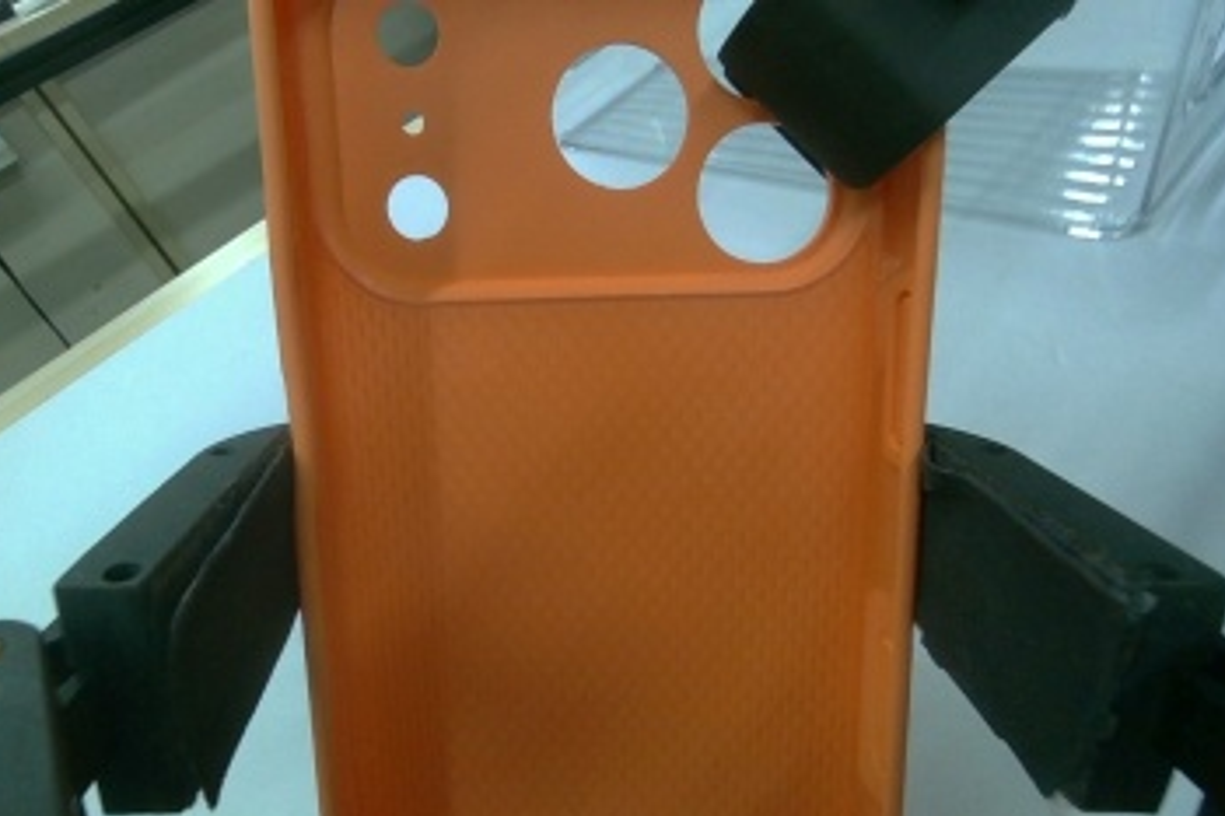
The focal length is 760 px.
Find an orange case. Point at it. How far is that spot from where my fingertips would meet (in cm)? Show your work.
Where the fingertips would meet: pixel (587, 471), depth ≈ 11.4 cm
Orange case: pixel (607, 411), depth ≈ 9.0 cm
Ahead = object depth - fingertip depth = 9.0 - 11.4 = -2.4 cm
Right of the fingertips ≈ 0.0 cm
Down from the fingertips ≈ -0.9 cm
Straight-line distance = √(ahead² + right² + down²) = √((-2.4)² + 0.0² + (-0.9)²) = 2.6 cm
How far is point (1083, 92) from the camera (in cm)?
27.1
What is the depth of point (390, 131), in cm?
9.2
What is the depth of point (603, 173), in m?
0.348
